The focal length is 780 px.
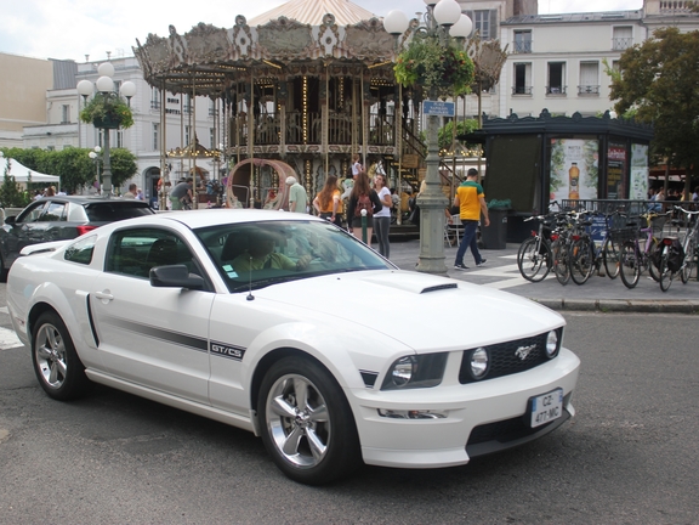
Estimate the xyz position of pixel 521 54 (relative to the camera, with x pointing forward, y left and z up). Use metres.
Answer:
(54.44, -11.92, 14.45)

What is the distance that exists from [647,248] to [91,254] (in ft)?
29.4

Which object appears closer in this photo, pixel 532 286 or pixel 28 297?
pixel 28 297

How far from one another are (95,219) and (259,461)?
9.27 m

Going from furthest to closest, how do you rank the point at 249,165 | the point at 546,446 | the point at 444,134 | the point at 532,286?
the point at 444,134
the point at 249,165
the point at 532,286
the point at 546,446

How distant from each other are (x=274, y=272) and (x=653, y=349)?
181 inches

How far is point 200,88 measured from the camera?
28396 mm

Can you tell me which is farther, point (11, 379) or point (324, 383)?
point (11, 379)

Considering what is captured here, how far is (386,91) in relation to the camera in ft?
85.6

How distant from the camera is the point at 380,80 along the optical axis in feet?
82.6

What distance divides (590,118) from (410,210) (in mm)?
7468

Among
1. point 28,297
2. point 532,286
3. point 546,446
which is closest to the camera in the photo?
point 546,446

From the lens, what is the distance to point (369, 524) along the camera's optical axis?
3667mm

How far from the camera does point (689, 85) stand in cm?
3684

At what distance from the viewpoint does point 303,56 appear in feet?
69.0

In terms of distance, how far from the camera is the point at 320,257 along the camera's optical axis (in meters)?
5.29

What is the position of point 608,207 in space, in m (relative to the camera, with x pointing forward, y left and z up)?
(12.70, -4.19, 0.89)

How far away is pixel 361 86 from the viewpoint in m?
23.6

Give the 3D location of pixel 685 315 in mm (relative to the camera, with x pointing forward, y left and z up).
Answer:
(10198, -4358, -685)

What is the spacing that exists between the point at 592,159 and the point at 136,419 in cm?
1528

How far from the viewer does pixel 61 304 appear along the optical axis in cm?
571

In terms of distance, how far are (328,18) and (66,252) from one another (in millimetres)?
15837
